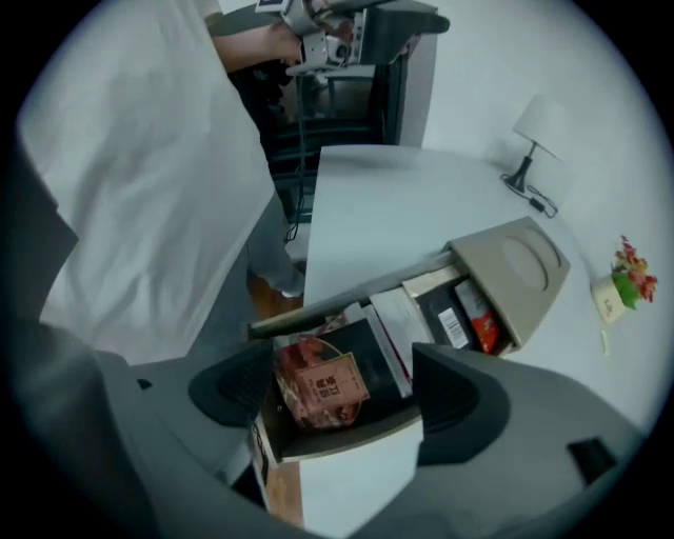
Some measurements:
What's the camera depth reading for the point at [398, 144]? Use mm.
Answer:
750
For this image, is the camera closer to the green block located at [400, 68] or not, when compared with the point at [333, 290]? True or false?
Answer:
Not in frame.
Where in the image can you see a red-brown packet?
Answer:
[315, 387]
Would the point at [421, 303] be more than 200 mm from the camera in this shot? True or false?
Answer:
False.
